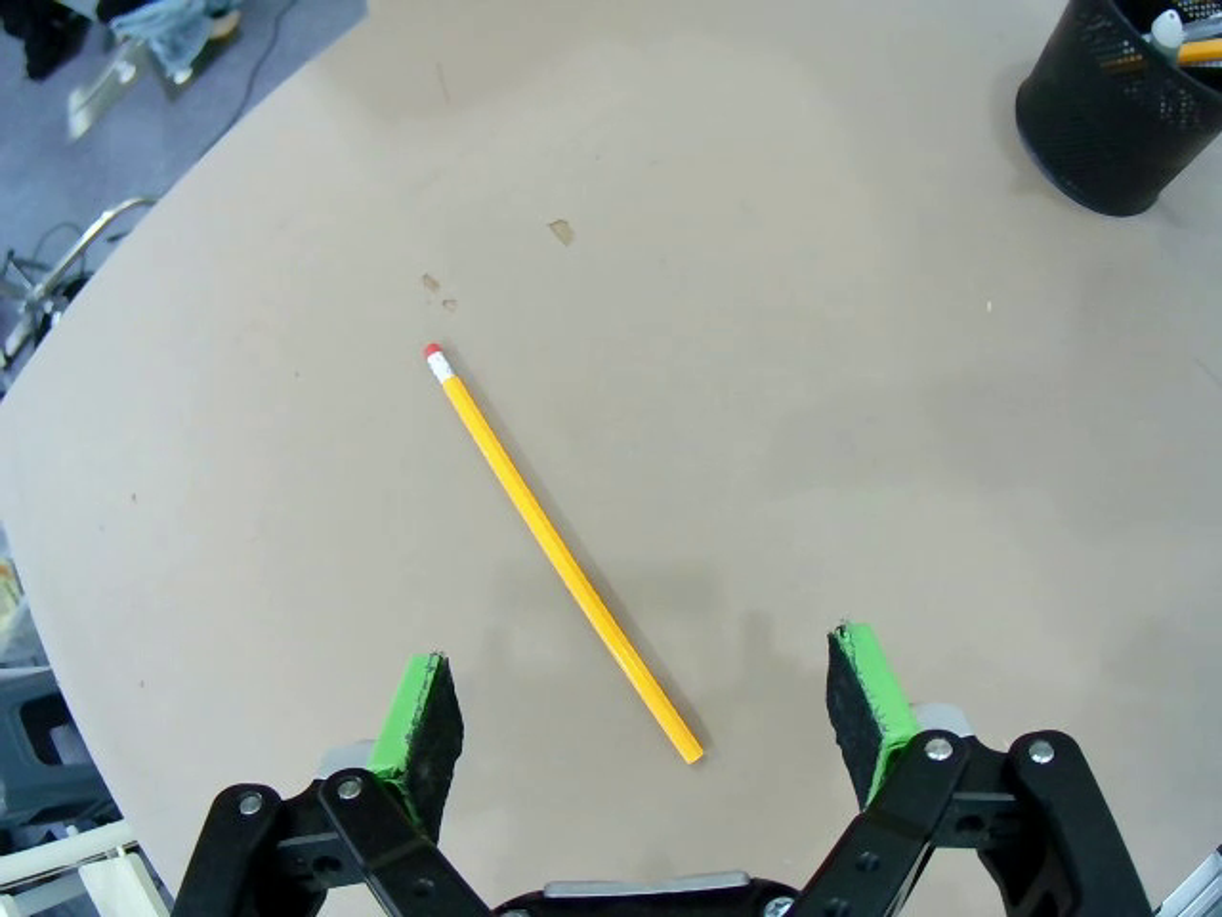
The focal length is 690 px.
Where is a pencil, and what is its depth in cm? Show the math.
Position in the image: (560, 553)
Endpoints: (426, 349), (696, 761)
Size in pixels = √((696 − 426)² + (761 − 349)²) = 493 px
True size ≈ 18.5 cm
Distance = focal length × true size / size in pixels = 690 × 18.5 / 493 = 25.9 cm
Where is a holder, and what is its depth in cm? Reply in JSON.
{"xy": [1125, 107], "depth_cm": 16.7}
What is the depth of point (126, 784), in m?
0.28
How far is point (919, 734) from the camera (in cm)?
9.9
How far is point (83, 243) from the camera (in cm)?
107.6
